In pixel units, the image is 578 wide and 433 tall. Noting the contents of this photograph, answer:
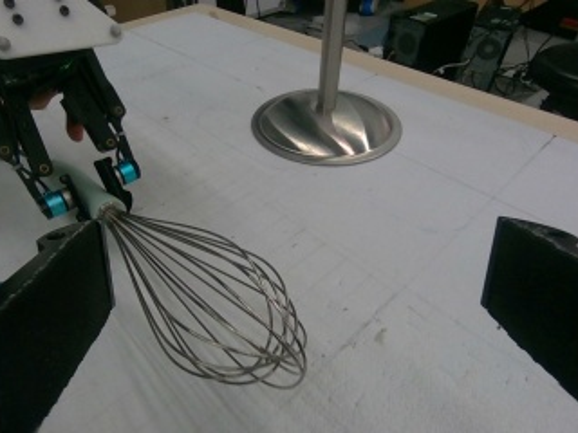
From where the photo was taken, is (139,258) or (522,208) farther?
(522,208)

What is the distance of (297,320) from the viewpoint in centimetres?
23.3

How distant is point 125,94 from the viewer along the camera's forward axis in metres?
0.446

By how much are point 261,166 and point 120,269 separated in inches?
5.85

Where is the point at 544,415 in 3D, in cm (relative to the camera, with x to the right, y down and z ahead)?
(12.2, 9.6, 19.9)

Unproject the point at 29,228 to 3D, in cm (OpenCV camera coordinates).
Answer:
(-19.9, 0.9, 28.3)

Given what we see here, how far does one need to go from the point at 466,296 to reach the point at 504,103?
27.7cm

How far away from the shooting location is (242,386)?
20.3 cm

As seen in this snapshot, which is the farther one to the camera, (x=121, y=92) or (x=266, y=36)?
(x=266, y=36)

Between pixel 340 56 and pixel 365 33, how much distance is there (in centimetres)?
232.2

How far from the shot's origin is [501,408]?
20.0 centimetres

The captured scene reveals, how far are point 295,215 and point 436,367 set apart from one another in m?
0.138

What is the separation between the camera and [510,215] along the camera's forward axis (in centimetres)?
30.4

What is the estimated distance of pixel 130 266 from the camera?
0.254 m

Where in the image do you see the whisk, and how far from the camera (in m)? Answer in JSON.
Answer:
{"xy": [210, 302], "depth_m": 0.240}

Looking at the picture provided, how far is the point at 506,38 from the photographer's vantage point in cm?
150.1

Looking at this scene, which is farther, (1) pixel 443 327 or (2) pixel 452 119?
(2) pixel 452 119

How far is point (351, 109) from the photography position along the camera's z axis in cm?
40.1
